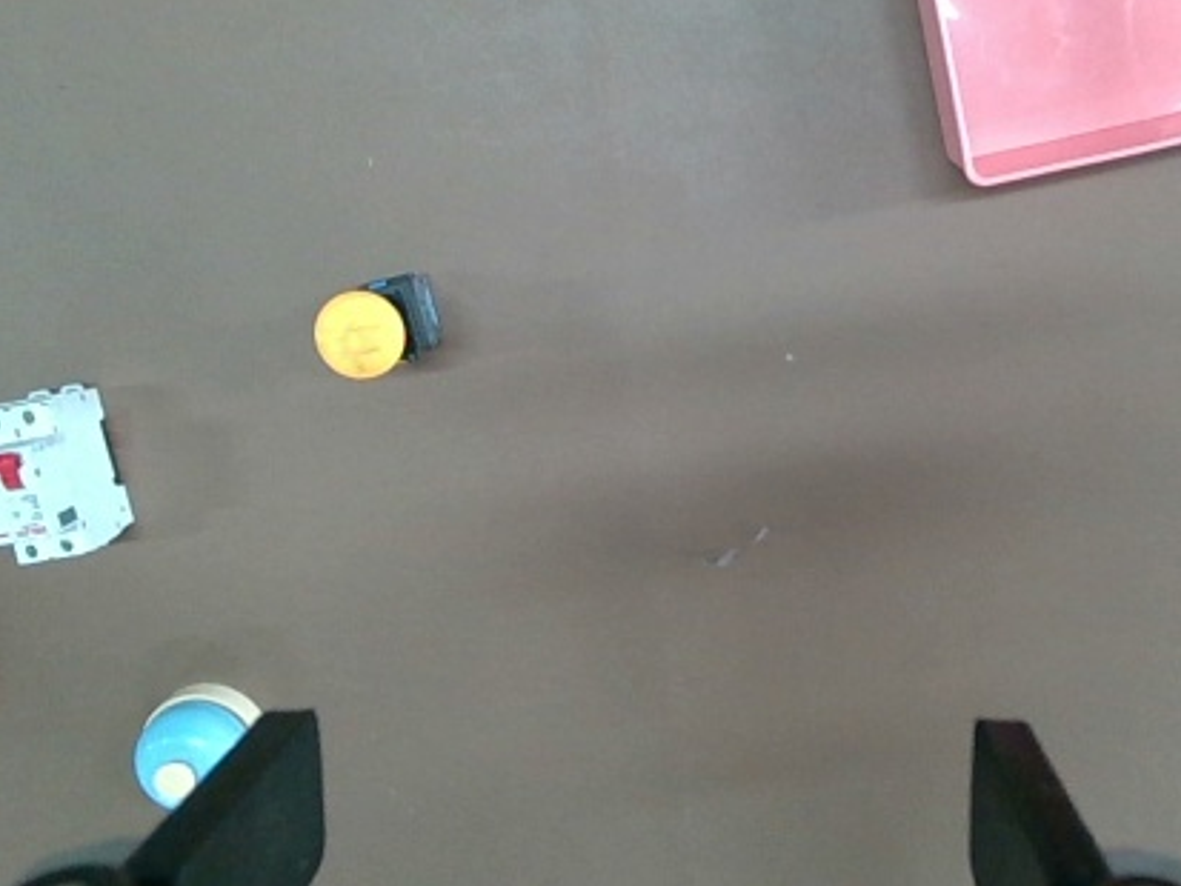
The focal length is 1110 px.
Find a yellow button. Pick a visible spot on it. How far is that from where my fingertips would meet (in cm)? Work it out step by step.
Where the fingertips would meet: pixel (657, 747), depth: about 16.4 cm
Yellow button: pixel (358, 324), depth: about 47.9 cm
Forward = object depth - fingertip depth = 47.9 - 16.4 = 31.5 cm
Right of the fingertips: about -15.0 cm
Down from the fingertips: about -6.9 cm
Straight-line distance = sqrt(forward^2 + right^2 + down^2) = sqrt(31.5^2 + (-15.0)^2 + (-6.9)^2) = 35.6 cm
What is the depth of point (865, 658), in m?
0.591
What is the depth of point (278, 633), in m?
0.583
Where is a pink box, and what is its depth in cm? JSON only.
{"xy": [1102, 27], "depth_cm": 53.7}
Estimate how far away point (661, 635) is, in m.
0.587
